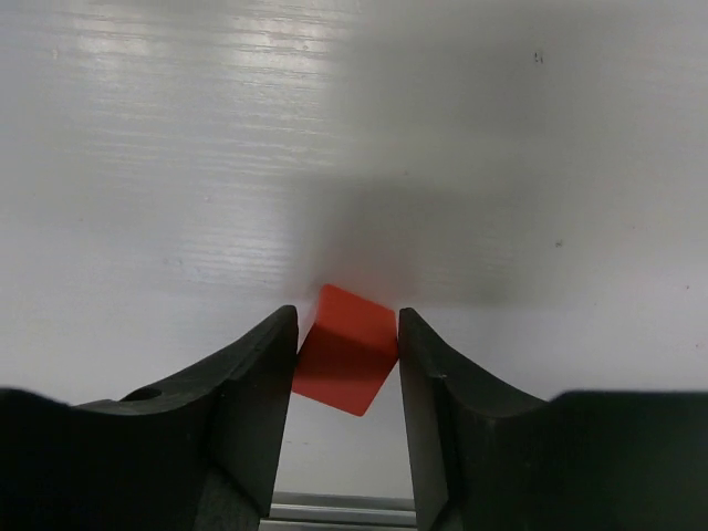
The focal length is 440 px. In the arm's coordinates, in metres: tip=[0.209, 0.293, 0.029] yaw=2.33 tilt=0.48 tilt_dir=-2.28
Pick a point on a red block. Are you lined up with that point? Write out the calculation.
Red block: at (350, 347)
Spot straight below the gripper: (346, 318)
Offset right in the picture ≈ 0.002 m
Offset up in the picture ≈ -0.006 m
Picture right, in the arm's axes = (cos(yaw), sin(yaw)) = (cos(2.33), sin(2.33)) = (-0.688, 0.725)
Picture up, in the arm's axes = (-sin(yaw), cos(yaw)) = (-0.725, -0.688)
Move = offset right · picture right + offset up · picture up = 0.002 · (-0.688, 0.725) + (-0.006) · (-0.725, -0.688) = (0.003, 0.006) m
New position = tip + move = (0.209, 0.293) + (0.003, 0.006) = (0.212, 0.299) m
Length of the move = √(0.003² + 0.006²) = 0.007 m
Lined up (within 0.02 m)? 0.007 < 0.02, so yes
